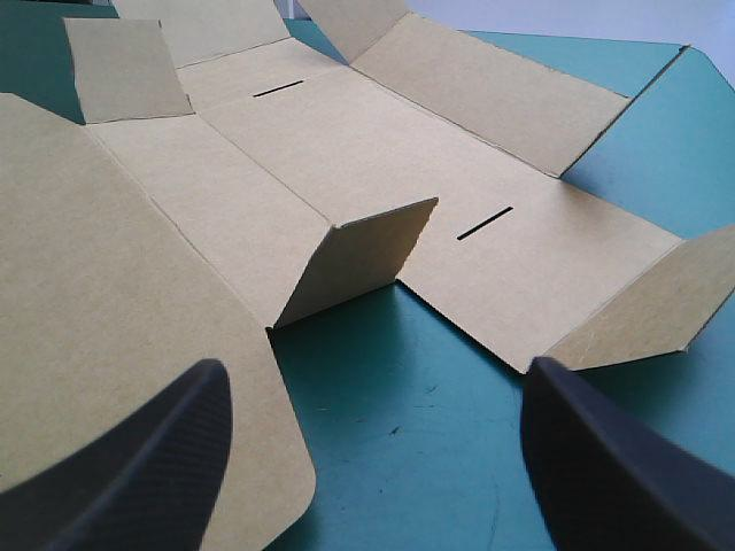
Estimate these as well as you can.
[request] What's the camera's distance to the point at (504, 38), in meters? Format: JSON
[reply] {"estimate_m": 0.665}
[request] What's the camera's distance to the point at (48, 504), in meters? Format: JSON
[reply] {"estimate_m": 0.069}
[request] What's the camera's distance to the point at (632, 476), in meters? Format: JSON
[reply] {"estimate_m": 0.076}
[request] What's the camera's distance to the point at (606, 470), in meters? Format: JSON
[reply] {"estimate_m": 0.083}
[request] What's the camera's distance to the point at (511, 40), in meters? Format: JSON
[reply] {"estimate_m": 0.659}
[request] What's the camera's distance to the point at (721, 505), in meters? Format: JSON
[reply] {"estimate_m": 0.068}
[request] The point at (511, 40) and the point at (721, 505): distance, in meters? Format: JSON
[reply] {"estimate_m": 0.662}
[request] distance from the point at (504, 38) to the point at (632, 476), in meters? Format: JSON
[reply] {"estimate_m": 0.662}
